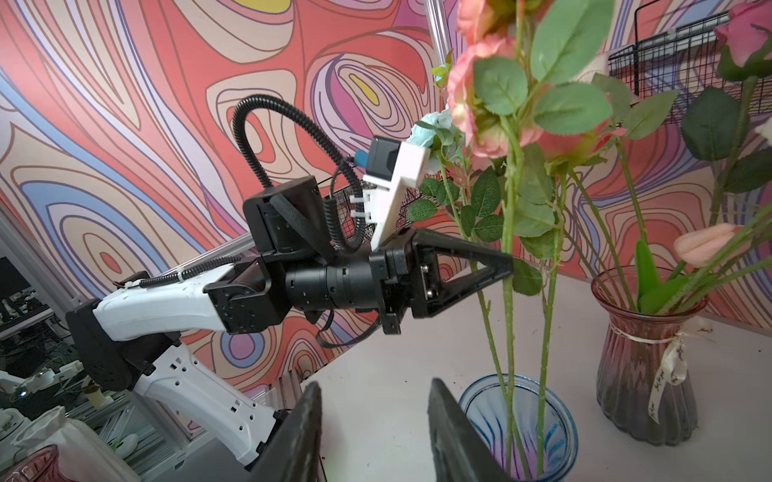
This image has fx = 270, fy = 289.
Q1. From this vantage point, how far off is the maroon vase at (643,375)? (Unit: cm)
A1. Approximately 33.4 centimeters.

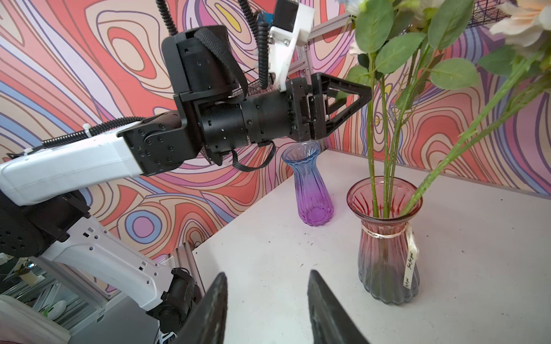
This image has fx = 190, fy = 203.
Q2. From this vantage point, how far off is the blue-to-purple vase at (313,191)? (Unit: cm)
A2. Approximately 52.3 centimeters.

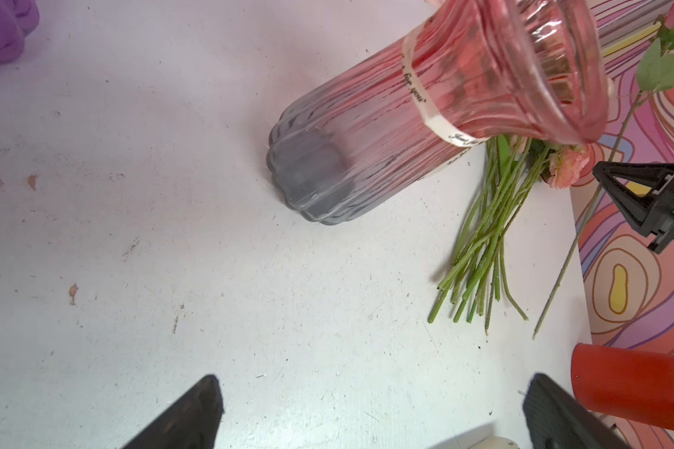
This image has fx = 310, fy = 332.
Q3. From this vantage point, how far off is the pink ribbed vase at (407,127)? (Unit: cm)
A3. Approximately 16.5 centimeters.

